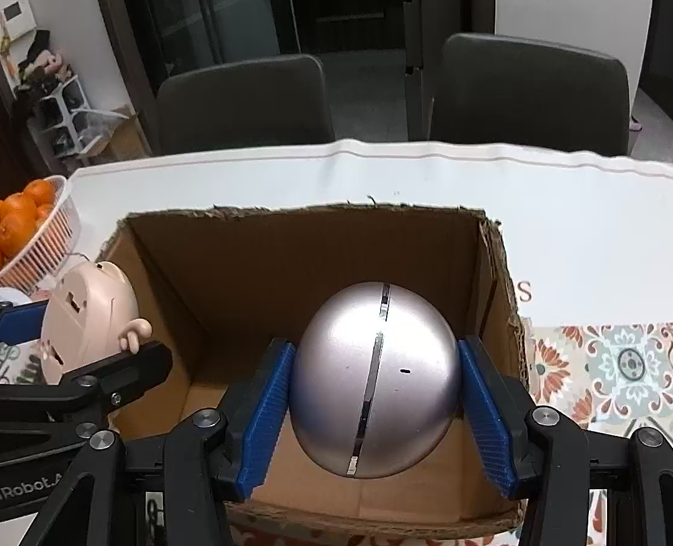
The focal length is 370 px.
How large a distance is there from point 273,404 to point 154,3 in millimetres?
1762

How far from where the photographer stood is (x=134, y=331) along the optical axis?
0.412ft

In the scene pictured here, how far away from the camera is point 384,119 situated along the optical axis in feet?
6.435

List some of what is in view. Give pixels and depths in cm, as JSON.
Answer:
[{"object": "pink toy", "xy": [89, 311], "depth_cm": 12.4}]

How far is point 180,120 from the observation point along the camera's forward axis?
2.057 feet

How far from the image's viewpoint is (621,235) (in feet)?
1.079

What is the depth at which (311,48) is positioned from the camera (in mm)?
2856

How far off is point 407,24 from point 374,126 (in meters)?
0.728

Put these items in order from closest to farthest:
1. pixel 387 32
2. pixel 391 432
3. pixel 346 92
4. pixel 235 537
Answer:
1. pixel 391 432
2. pixel 235 537
3. pixel 346 92
4. pixel 387 32

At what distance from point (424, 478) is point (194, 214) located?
8.90 inches

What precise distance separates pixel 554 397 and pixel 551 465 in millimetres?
234

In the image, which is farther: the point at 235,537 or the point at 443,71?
the point at 443,71

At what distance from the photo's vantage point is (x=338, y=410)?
94 millimetres

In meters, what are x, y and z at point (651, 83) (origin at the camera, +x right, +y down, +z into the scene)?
(2.579, -1.554, 1.949)

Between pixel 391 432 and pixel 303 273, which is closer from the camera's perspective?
pixel 391 432

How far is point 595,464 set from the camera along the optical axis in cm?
5.9

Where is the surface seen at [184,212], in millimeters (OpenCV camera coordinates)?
(-93, -35, 212)

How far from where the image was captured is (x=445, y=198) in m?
0.412
